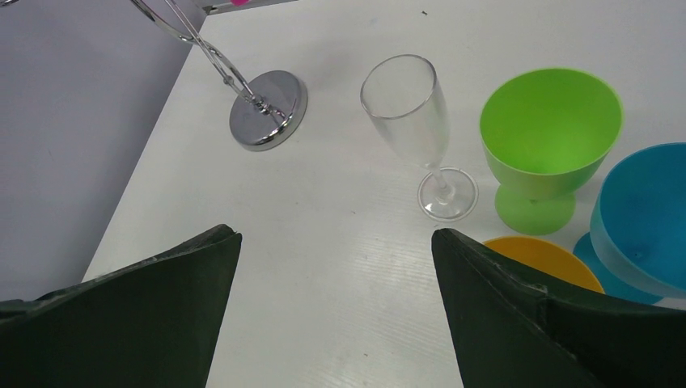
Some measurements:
From the fingertips, how far forward (along the gripper axis) is the green cup @ (551, 115)?
(A) 132 millimetres (B) 65 millimetres
Answer: A
how much left or right till im lined up with the green cup @ (551, 115)
(A) left by 162 millimetres (B) right by 162 millimetres
Answer: B
